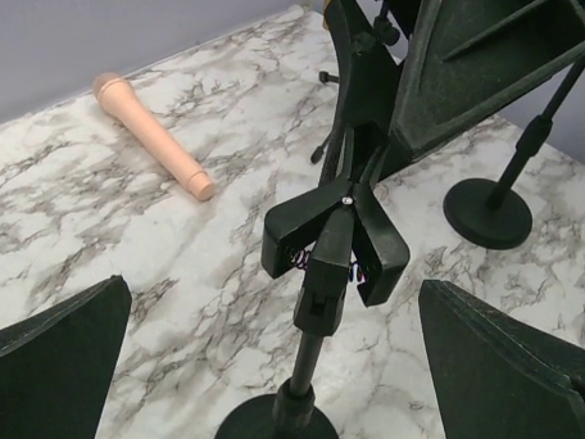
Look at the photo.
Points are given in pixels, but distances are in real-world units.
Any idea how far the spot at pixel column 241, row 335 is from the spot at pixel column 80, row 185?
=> approx 26.9 cm
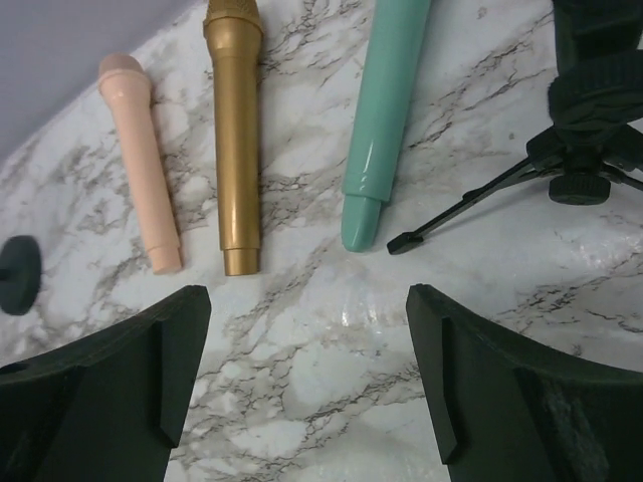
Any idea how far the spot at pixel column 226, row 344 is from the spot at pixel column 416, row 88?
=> approx 24.7 cm
